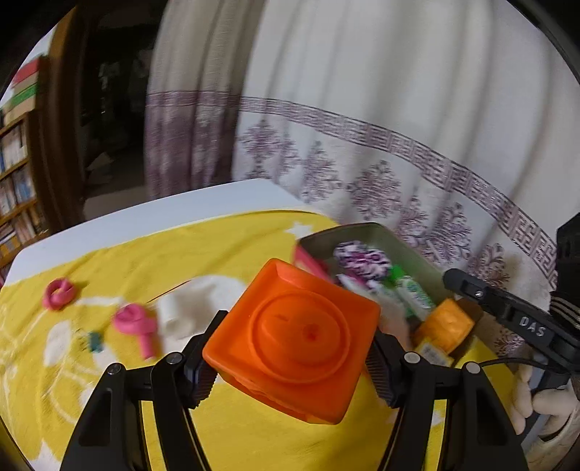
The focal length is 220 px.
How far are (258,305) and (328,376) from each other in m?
0.037

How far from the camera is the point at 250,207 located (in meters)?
0.467

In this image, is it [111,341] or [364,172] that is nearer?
[111,341]

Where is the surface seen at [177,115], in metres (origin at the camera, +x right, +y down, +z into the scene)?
(-0.332, -0.401, 0.483)

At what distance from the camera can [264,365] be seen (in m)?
0.066

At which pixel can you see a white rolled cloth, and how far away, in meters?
(178, 315), 0.202 meters

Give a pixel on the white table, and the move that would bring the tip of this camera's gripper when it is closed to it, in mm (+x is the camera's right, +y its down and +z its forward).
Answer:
(163, 214), offset (-275, -120, 280)

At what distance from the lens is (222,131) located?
58.3 cm

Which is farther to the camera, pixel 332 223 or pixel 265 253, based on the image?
pixel 332 223

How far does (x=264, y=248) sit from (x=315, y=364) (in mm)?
300

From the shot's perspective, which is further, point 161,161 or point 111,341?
point 161,161

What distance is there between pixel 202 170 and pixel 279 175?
0.261 meters

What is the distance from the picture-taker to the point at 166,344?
0.669 feet

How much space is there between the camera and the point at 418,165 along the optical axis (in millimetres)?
361

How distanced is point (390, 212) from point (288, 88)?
1.357ft

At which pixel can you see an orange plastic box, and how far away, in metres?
[297,348], 0.072 metres

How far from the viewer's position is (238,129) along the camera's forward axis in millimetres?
613

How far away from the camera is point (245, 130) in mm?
603

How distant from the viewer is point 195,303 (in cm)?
25.7

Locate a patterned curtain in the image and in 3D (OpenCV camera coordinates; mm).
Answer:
[363, 145], at (136, -213, 382)

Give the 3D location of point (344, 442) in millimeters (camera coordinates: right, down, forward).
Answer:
(48, 176, 149)

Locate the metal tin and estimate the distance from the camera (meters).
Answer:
(366, 228), 0.364 meters

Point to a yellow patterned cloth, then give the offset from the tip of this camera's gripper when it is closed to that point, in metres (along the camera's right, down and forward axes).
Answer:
(236, 254), offset (-0.088, -0.036, 0.209)
